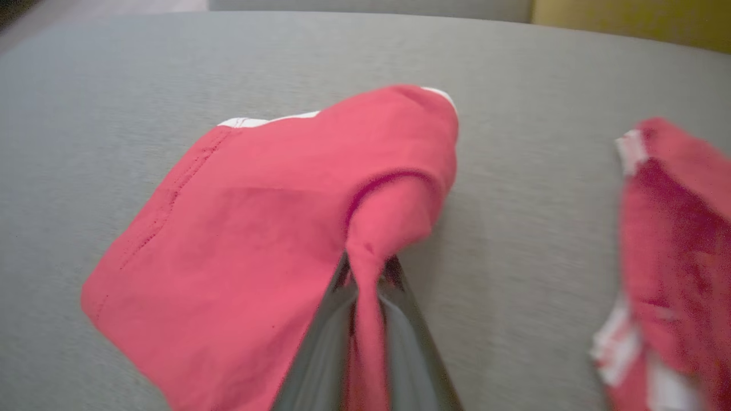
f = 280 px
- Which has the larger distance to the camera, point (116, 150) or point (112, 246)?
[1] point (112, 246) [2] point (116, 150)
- [2]
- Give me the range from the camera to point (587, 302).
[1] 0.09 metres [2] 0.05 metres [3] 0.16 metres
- [3]
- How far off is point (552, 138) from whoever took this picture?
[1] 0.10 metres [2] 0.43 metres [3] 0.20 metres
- [3]
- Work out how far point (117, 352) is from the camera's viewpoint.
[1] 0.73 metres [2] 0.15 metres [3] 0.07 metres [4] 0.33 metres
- [2]
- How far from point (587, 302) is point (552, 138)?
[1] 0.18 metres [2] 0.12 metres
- [2]
